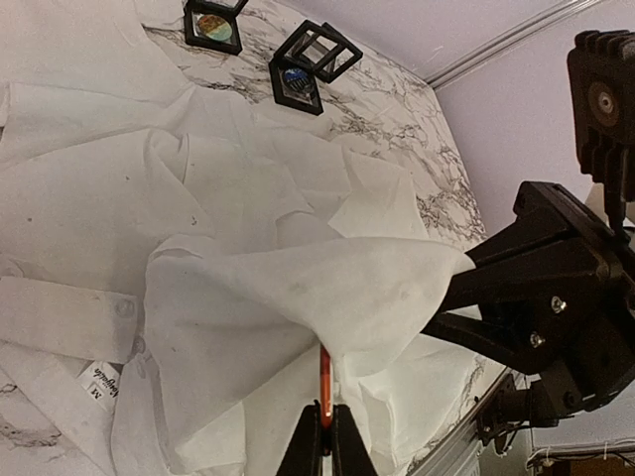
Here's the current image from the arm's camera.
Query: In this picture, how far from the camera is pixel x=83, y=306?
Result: Looking through the camera, pixel x=83, y=306 is about 17.5 cm away.
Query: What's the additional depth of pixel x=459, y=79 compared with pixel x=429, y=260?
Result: In this image, pixel x=459, y=79 is behind pixel x=429, y=260 by roughly 66.0 cm.
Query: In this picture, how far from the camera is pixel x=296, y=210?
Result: The distance between the lens and pixel x=296, y=210 is 29.8 cm.
